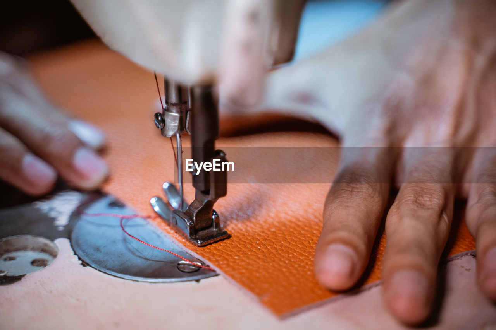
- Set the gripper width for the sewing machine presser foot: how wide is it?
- roughly 0.014 m
